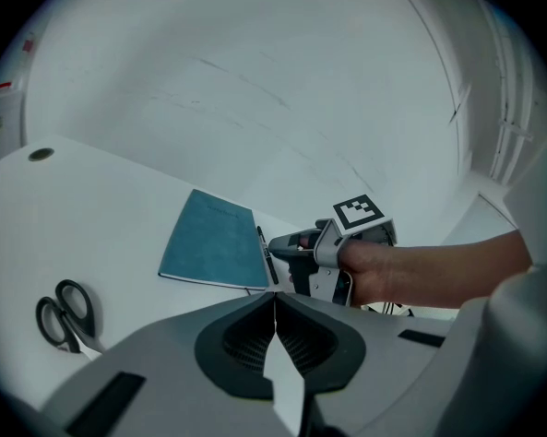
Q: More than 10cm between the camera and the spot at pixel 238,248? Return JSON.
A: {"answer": true}
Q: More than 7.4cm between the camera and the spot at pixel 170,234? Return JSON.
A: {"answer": true}
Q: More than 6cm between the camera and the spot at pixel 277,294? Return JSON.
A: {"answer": true}
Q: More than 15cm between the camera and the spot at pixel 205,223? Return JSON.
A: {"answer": true}
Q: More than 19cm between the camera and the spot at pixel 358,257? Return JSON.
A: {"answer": false}
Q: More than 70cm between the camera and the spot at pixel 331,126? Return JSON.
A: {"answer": false}
